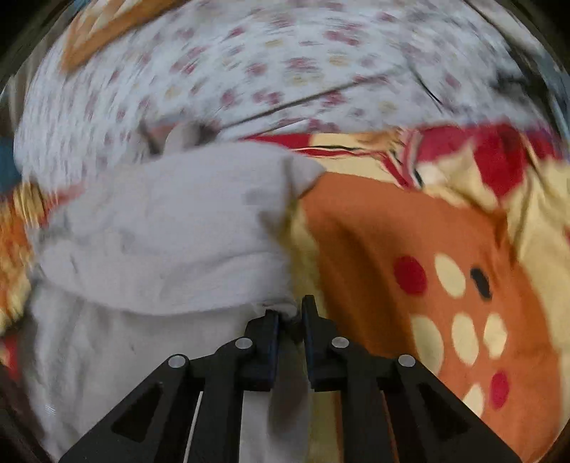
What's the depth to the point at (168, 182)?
about 16.7cm

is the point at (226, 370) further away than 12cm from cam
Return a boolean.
false

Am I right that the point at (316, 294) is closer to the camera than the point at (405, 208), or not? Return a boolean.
true

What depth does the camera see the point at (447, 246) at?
about 15.3cm

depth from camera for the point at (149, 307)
about 11.0cm

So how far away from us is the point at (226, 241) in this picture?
about 12.3cm

